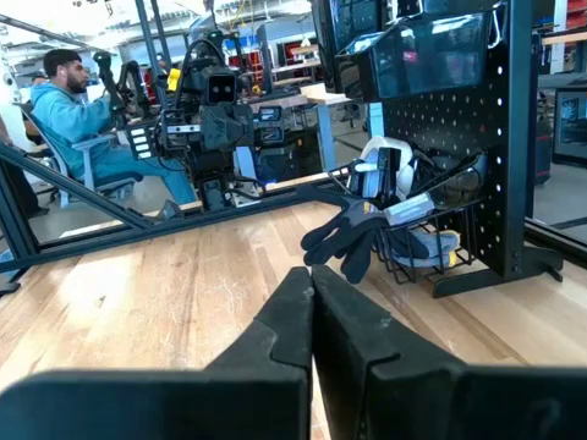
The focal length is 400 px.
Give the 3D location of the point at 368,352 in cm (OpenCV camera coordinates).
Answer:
(1.2, 2.1, 6.4)

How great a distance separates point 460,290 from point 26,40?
471.8cm

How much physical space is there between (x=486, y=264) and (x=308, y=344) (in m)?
0.400

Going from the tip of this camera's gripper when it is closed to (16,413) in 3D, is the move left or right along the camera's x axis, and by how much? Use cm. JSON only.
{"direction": "left", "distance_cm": 2.9}

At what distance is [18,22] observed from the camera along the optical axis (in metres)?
3.636

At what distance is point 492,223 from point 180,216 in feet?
1.786

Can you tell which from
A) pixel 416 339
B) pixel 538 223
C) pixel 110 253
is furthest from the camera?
pixel 110 253

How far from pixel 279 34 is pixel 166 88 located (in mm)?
3627

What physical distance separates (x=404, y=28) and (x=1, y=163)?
0.669m

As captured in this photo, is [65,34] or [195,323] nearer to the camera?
[195,323]

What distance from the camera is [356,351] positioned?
0.068 meters

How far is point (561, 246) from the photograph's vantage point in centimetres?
45.3

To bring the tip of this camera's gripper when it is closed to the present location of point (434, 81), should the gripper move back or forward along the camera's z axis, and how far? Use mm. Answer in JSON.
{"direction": "forward", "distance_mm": 225}

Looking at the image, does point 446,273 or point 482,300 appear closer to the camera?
point 482,300

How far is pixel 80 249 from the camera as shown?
28.20 inches

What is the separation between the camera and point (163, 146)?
57.0cm

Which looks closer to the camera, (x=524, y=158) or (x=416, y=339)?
(x=416, y=339)

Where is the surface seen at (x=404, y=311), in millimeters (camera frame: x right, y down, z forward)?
(108, 89, 397)

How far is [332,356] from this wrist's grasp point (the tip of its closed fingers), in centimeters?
2.8

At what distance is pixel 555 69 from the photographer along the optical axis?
360.9 centimetres

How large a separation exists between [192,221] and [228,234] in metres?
0.104

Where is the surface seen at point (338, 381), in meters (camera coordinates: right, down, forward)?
(0.009, 0.033, 0.081)

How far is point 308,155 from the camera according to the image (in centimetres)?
272.9

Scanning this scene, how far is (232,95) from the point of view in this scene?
1.942 feet

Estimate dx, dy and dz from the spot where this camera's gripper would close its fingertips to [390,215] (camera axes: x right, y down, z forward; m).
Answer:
(0.087, -0.022, 0.272)

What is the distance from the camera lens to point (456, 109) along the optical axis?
422 mm

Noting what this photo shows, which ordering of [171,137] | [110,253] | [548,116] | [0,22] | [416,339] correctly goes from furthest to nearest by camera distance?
1. [0,22]
2. [548,116]
3. [110,253]
4. [171,137]
5. [416,339]
